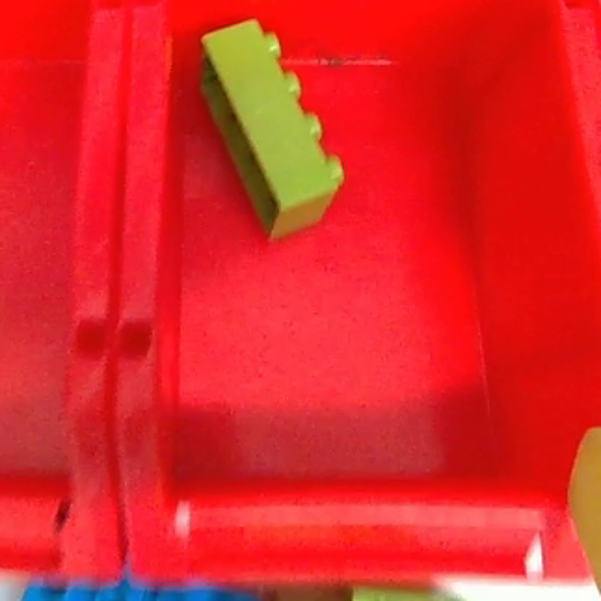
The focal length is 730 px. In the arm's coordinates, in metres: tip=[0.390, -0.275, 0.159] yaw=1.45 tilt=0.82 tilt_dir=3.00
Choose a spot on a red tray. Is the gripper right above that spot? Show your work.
Red tray: pixel (121, 313)
Going straight down, the gripper lands at: (197, 475)
Gap right in the picture: about -0.017 m
Gap up in the picture: about 0.033 m
Picture right, in the arm's axes = (cos(yaw), sin(yaw)) = (cos(1.45), sin(1.45)) = (0.121, 0.993)
Picture up, in the arm's axes = (-sin(yaw), cos(yaw)) = (-0.993, 0.121)
Move = gap right * picture right + gap up * picture up = -0.017 * (0.121, 0.993) + 0.033 * (-0.993, 0.121) = (-0.035, -0.013) m
Goal = tip + move = (0.390, -0.275) + (-0.035, -0.013) = (0.355, -0.288) m
Distance to move = sqrt((-0.035)^2 + (-0.013)^2) = 0.037 m
Lined up (within 0.02 m)? 0.037 >= 0.02, so no
